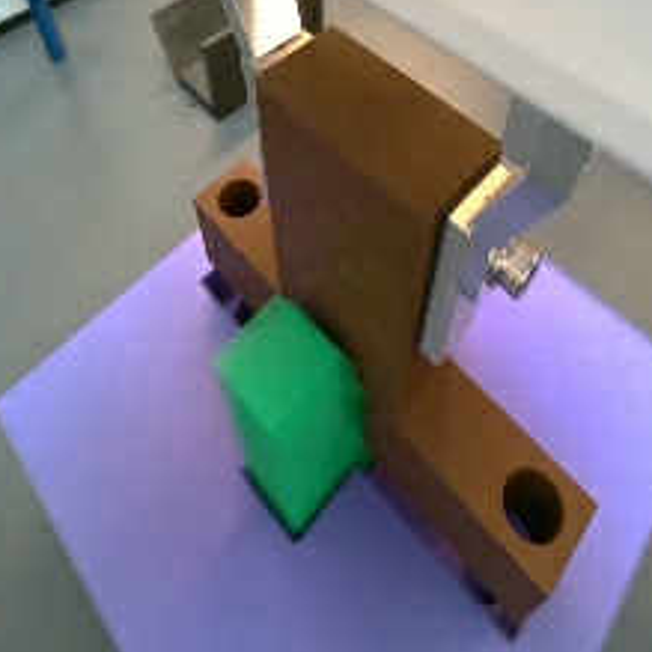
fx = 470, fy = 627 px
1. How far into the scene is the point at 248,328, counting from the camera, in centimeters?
Somewhere near 15.7 cm.
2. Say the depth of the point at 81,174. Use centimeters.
Looks like 36.0 cm.
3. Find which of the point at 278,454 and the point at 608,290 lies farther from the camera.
The point at 608,290 is further away.
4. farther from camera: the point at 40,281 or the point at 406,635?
The more distant is the point at 40,281.
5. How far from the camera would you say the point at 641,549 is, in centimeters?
I'd estimate 17.5 cm.
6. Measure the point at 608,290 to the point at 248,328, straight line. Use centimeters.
25.5 cm or so.
